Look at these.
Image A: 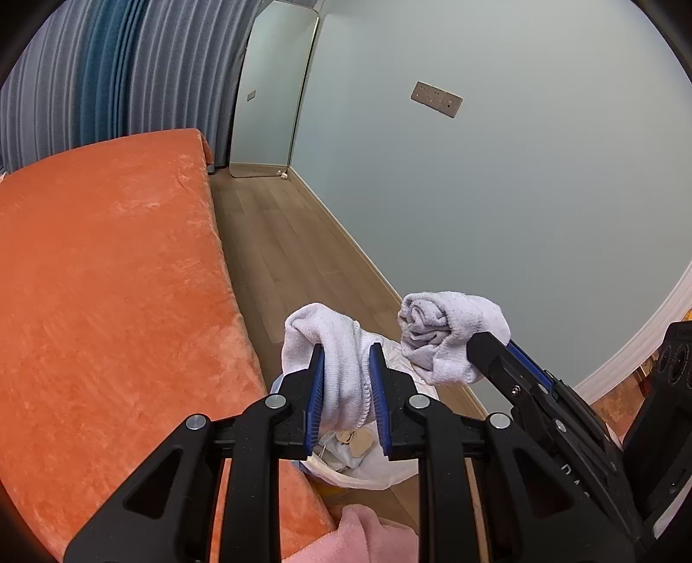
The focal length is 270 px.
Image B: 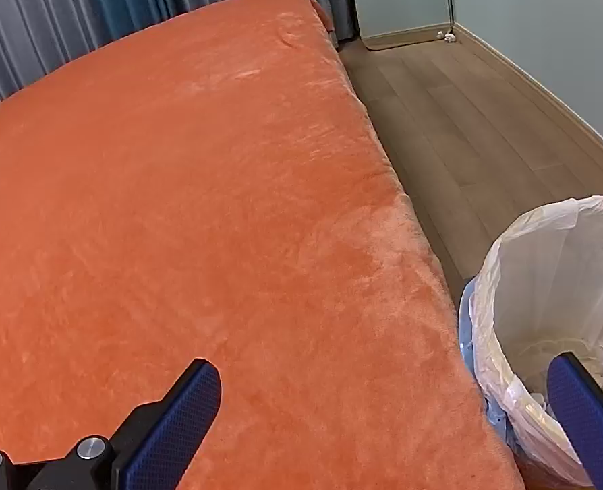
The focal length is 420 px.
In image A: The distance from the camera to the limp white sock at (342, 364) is 10.8 centimeters.
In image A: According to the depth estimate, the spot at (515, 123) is 62.4 centimeters from the camera.
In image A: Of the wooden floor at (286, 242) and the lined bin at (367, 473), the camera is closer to the lined bin.
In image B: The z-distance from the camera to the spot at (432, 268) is 37.2 centimeters.
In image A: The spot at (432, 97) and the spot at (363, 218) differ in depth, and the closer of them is the spot at (432, 97).
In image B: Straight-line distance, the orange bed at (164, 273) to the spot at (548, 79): 140.5 centimeters.
